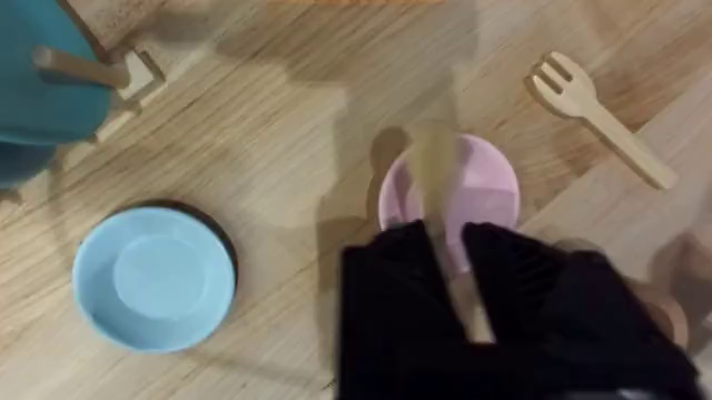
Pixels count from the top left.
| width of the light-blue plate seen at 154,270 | 7.9 centimeters. |
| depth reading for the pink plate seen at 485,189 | 22.6 centimeters. |
